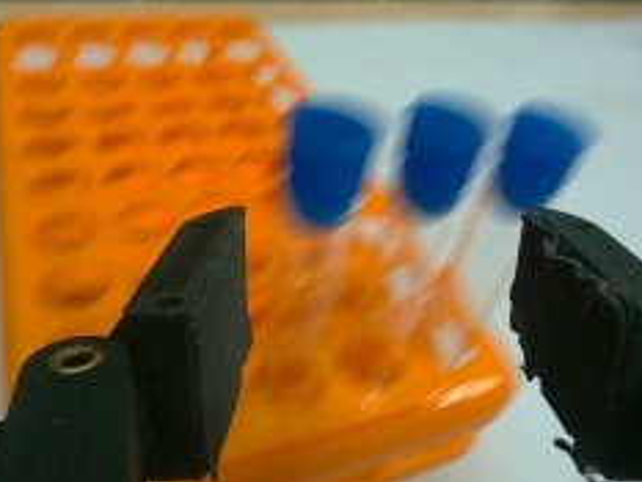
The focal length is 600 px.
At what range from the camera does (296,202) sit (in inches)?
4.15

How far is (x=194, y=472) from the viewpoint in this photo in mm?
81

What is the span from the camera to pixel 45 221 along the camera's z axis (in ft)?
0.587

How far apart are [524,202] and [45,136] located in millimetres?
167

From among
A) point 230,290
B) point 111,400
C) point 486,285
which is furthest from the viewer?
point 486,285

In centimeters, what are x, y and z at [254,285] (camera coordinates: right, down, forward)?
(-1.9, 1.3, 17.4)

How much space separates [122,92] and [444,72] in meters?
0.248

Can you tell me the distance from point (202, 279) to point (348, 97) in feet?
0.987

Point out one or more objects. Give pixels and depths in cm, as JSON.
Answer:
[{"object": "tubes", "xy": [442, 152], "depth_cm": 10.7}]

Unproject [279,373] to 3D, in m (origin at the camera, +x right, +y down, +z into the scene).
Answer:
(-0.010, 0.033, 0.152)

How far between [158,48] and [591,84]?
32.4 centimetres

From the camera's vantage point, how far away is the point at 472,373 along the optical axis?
0.160 metres

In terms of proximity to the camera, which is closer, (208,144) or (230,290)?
(230,290)

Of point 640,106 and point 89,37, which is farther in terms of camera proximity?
point 640,106

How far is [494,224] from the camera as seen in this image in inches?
5.13

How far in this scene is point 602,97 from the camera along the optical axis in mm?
425

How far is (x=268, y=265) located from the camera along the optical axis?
180 millimetres

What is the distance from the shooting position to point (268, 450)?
0.444 feet
